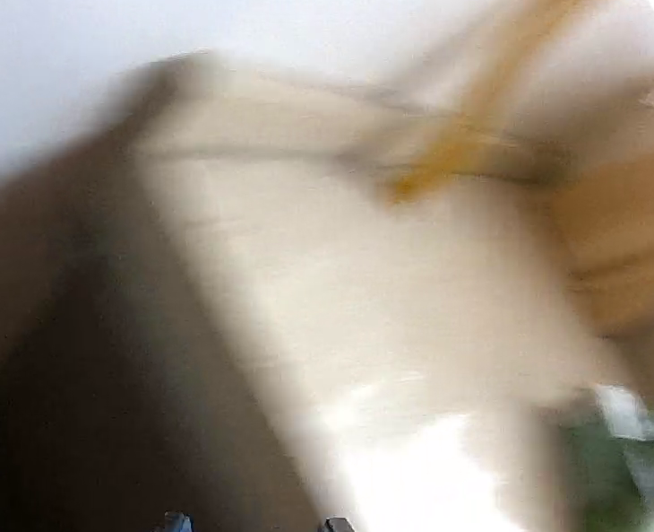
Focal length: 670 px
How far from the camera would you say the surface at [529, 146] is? Roughly 620 mm from the viewpoint.
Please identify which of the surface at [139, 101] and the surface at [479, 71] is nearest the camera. The surface at [139, 101] is the nearer one.
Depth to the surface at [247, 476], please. 239 mm.
